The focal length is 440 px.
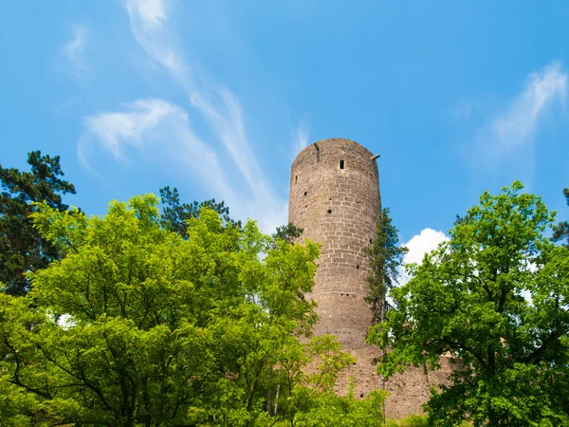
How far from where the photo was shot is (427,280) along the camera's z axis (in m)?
12.1

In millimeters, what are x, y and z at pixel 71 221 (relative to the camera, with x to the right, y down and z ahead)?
(-5133, 194, 10633)

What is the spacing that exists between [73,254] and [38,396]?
3.69m

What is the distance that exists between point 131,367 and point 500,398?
8.18 meters

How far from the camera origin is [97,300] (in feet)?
32.5

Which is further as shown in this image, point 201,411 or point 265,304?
point 265,304

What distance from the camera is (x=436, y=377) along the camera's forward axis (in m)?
19.9

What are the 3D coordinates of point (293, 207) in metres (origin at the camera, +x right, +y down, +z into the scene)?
(0.52, -0.36, 25.41)

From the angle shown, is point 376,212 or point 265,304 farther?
point 376,212

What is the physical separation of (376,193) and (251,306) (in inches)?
657

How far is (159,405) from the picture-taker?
9609 millimetres

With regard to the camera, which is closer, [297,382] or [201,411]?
[201,411]

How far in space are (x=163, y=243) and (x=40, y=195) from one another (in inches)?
450

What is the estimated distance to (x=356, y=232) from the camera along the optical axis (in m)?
23.2

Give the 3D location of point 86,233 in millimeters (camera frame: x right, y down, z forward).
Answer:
(-4767, 492, 10633)

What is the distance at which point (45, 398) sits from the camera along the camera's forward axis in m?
10.1

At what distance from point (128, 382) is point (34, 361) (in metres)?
2.28

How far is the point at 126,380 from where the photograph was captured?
32.1 ft

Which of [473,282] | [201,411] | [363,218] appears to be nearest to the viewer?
[201,411]

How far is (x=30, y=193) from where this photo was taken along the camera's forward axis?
779 inches

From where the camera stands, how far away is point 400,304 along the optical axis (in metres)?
13.0

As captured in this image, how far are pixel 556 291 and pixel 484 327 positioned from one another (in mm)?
1906

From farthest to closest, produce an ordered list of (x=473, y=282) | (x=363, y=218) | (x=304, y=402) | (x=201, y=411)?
(x=363, y=218)
(x=473, y=282)
(x=304, y=402)
(x=201, y=411)
